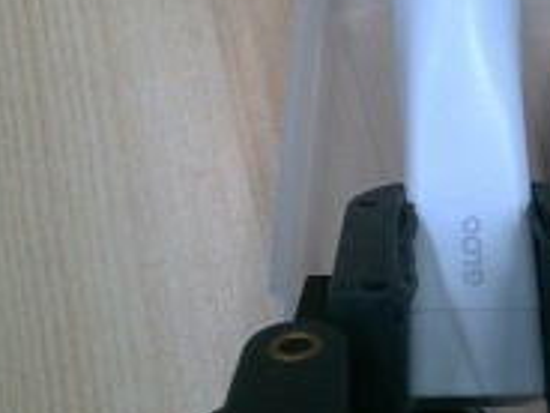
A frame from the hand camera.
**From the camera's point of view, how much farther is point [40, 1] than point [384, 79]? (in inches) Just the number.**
0.9

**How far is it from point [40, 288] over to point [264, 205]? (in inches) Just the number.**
1.9

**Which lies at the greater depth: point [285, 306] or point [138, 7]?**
point [138, 7]

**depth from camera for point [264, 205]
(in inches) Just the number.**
5.5

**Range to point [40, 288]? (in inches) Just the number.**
5.7

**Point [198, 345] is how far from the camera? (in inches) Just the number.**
5.3

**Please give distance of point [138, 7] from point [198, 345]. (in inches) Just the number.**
3.1

